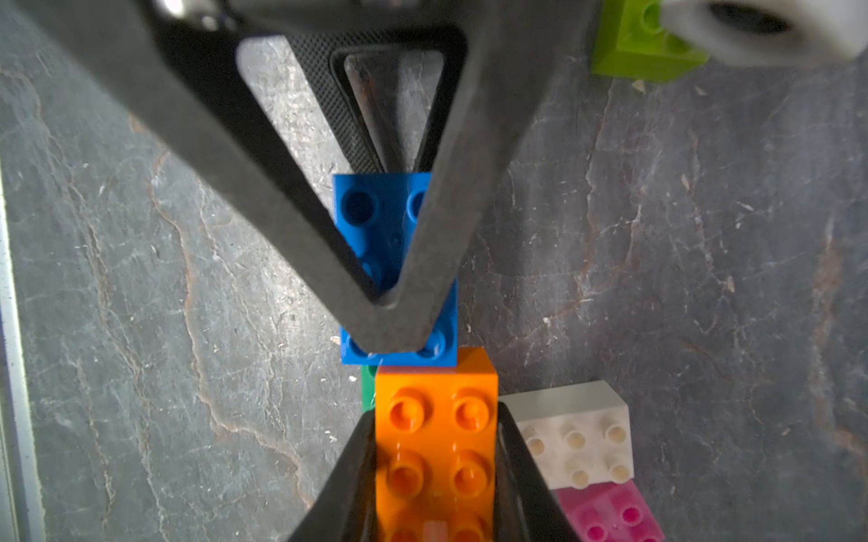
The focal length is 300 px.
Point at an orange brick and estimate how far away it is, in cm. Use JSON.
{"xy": [435, 403], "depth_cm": 8.1}
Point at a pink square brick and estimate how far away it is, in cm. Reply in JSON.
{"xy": [607, 511], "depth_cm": 13.0}
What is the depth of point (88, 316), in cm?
14.7
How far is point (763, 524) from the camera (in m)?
0.149
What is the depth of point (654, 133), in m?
0.125
